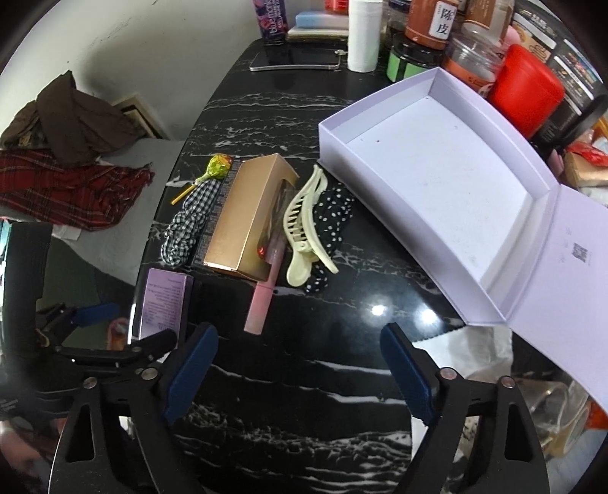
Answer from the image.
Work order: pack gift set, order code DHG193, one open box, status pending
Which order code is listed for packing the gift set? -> The order code is DHG193.
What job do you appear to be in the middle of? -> I seem to be packing or sorting small personal items by the open box on the table.
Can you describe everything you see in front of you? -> I see a black marble-patterned table with an open pale purple box on the right and a group of small items near the middle, including a gold box, a pink tube, a cream hair clip and a lollipop. Jars and other containers crowd the far end of the table. Brown and red plaid fabric lies off to the left, and dark gripper parts with blue tips show at the bottom.
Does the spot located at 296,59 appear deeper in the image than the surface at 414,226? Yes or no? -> Yes
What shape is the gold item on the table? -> It is a rectangular box.
